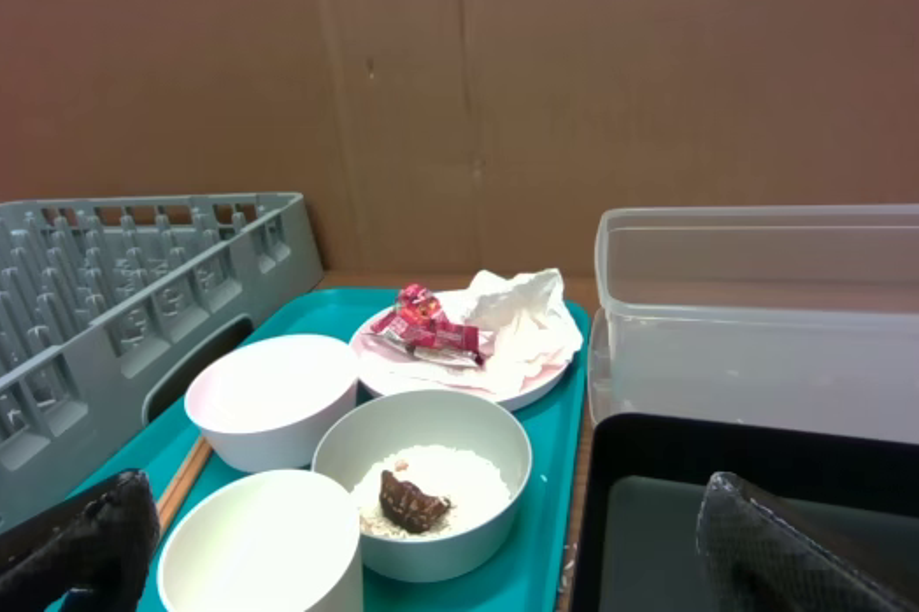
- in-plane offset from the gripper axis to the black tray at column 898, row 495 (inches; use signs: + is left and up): -9.8, -5.8
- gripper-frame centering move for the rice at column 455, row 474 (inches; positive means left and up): -0.7, -6.7
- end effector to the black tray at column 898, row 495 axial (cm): 15.6
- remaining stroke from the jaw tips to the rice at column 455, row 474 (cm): 19.6
